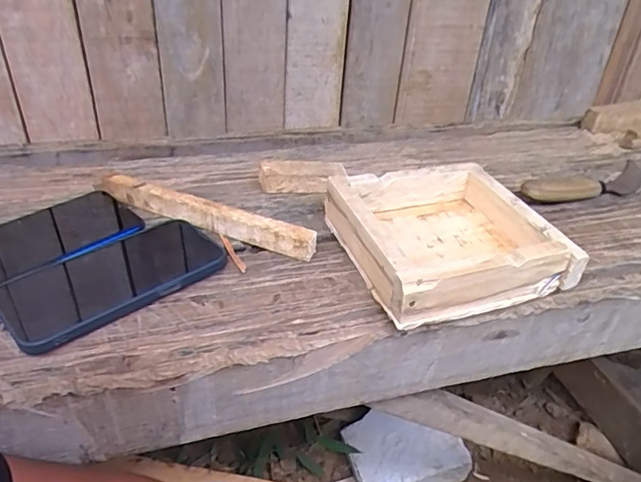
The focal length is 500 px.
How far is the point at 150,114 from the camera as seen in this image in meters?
0.650

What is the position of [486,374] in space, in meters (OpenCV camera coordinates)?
(0.137, 0.110, 0.415)

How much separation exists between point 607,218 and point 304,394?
335 millimetres

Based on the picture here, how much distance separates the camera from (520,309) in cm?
37.9

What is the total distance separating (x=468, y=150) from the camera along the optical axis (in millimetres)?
611

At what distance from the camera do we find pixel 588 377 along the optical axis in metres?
0.938

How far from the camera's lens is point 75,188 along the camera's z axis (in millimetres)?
488

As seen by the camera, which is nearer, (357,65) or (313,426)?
(357,65)

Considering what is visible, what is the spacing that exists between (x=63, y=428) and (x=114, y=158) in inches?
12.77

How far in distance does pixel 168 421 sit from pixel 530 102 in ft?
2.261

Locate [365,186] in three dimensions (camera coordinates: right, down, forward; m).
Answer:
(0.039, -0.046, 0.430)

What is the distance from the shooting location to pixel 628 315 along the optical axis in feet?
1.385

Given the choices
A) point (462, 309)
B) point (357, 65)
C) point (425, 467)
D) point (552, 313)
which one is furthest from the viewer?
point (425, 467)

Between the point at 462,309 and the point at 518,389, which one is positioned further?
the point at 518,389

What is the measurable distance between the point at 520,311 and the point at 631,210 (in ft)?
0.693

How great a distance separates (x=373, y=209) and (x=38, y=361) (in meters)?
0.277

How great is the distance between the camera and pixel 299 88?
2.208ft

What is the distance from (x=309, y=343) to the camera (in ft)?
1.111

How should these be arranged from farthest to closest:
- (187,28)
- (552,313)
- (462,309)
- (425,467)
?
(425,467) > (187,28) > (552,313) > (462,309)

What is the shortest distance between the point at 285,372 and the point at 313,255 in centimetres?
10.2

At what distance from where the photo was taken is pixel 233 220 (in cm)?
40.3

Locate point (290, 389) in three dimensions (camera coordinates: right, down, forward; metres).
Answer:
(-0.021, 0.104, 0.354)

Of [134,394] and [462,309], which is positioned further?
[462,309]
